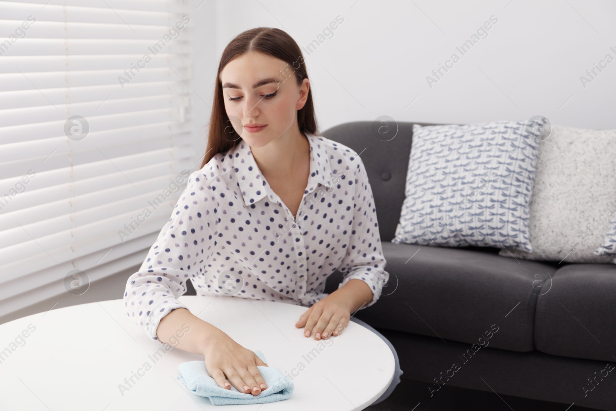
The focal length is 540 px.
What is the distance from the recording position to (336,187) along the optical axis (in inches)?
51.6

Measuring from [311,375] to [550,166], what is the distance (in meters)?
1.49

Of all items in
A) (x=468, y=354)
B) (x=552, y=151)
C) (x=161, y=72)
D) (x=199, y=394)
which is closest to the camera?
(x=199, y=394)

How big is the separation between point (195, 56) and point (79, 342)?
6.49 ft

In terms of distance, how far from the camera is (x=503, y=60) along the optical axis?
7.57ft

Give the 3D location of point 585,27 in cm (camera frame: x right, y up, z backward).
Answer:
(111, 71, -216)

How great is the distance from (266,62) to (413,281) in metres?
0.91

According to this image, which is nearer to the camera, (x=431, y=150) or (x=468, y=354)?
(x=468, y=354)

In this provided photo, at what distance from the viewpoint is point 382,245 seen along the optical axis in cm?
207

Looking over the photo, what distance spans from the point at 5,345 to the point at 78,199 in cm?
114

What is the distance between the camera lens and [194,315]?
103 centimetres

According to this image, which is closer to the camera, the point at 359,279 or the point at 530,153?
the point at 359,279

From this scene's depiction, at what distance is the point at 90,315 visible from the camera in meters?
1.12

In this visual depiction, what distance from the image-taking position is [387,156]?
2.30 meters

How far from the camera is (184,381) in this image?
0.85 metres

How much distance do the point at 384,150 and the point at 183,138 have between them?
0.99 m

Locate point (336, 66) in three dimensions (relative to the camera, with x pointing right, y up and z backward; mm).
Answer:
(140, 687, -2656)

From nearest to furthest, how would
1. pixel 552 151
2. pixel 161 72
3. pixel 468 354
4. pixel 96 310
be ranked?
1. pixel 96 310
2. pixel 468 354
3. pixel 552 151
4. pixel 161 72

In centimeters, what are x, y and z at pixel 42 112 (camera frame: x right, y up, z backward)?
(-91, 32, -185)

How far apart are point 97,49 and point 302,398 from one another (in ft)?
5.74

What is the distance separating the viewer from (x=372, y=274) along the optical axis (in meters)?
1.31

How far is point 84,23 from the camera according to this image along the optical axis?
6.70 feet
